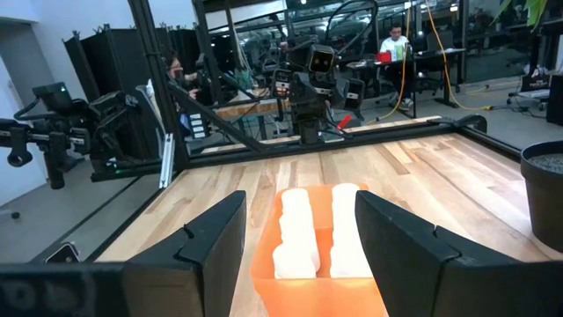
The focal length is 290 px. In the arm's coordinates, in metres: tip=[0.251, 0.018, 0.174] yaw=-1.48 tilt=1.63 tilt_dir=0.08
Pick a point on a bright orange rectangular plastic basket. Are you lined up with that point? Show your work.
Bright orange rectangular plastic basket: pixel (323, 296)
Going straight down, the gripper lands: below the image
Gap right in the image ~ -0.002 m
Gap up in the image ~ 0.104 m
Image right, in the arm's axes = (cos(yaw), sin(yaw)) = (cos(-1.48), sin(-1.48)) = (0.091, -0.996)
Image up, in the arm's axes = (-sin(yaw), cos(yaw)) = (0.996, 0.091)
Move = gap right * image right + gap up * image up = -0.002 * (0.091, -0.996) + 0.104 * (0.996, 0.091) = (0.103, 0.011) m
New position = tip + move = (0.251, 0.018) + (0.103, 0.011) = (0.354, 0.029) m
Length of the move = sqrt(0.103**2 + 0.011**2) = 0.104 m
Lined up (within 0.02 m)? 0.104 >= 0.02, so no
